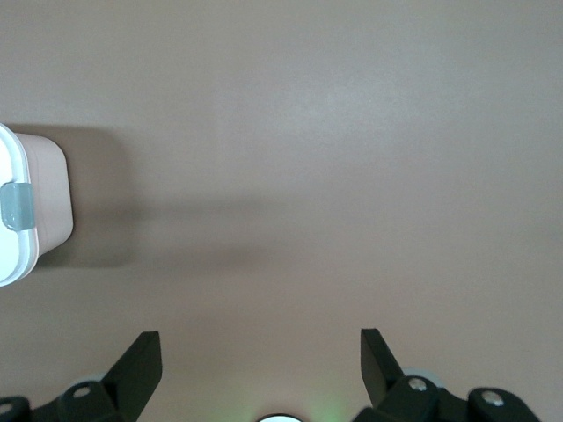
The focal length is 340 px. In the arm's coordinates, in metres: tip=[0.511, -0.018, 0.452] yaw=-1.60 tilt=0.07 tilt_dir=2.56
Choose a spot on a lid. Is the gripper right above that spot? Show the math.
Lid: pixel (18, 230)
Going straight down, the gripper lands at: (283, 202)
Error right in the image ≈ -0.323 m
Error up in the image ≈ -0.001 m
Image right, in the arm's axes = (cos(yaw), sin(yaw)) = (cos(-1.60), sin(-1.60)) = (-0.029, -1.000)
Image up, in the arm's axes = (-sin(yaw), cos(yaw)) = (1.000, -0.029)
Move = error right × image right + error up × image up = -0.323 × (-0.029, -1.000) + (-0.001) × (1.000, -0.029) = (0.008, 0.323) m
New position = tip + move = (0.511, -0.018) + (0.008, 0.323) = (0.519, 0.305) m
Distance to move = √(0.008² + 0.323²) = 0.323 m
Lined up (within 0.02 m)? 0.323 ≥ 0.02, so no
